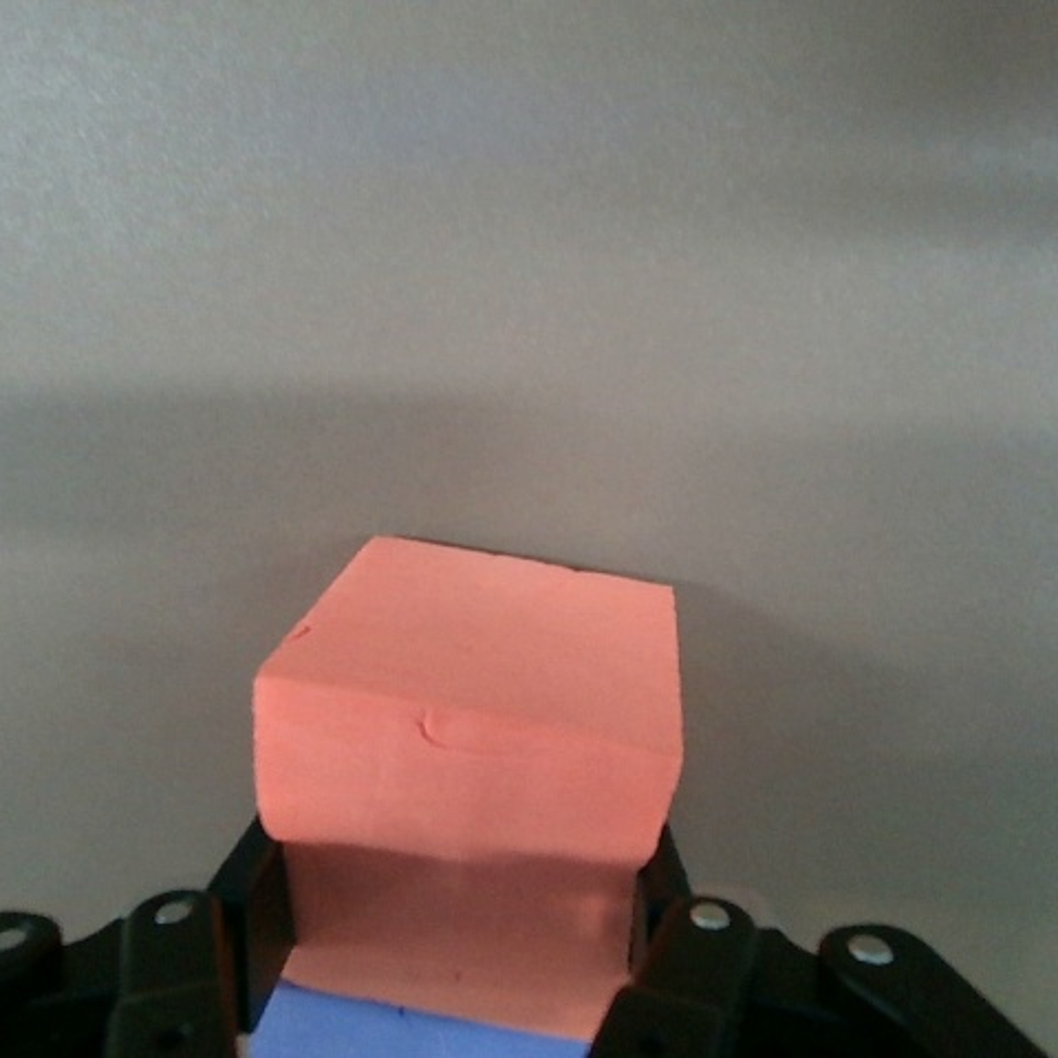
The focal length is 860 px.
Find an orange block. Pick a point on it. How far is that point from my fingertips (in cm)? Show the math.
Where the fingertips would meet: pixel (464, 861), depth ~ 16.4 cm
Orange block: pixel (470, 715), depth ~ 11.9 cm
Ahead = object depth - fingertip depth = 11.9 - 16.4 = -4.5 cm
Right of the fingertips ~ 0.4 cm
Down from the fingertips ~ -3.8 cm
Straight-line distance = sqrt(ahead**2 + right**2 + down**2) = sqrt((-4.5)**2 + 0.4**2 + (-3.8)**2) = 5.9 cm
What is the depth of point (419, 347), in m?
0.166
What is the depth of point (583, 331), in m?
0.164
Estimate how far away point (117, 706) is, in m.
0.190
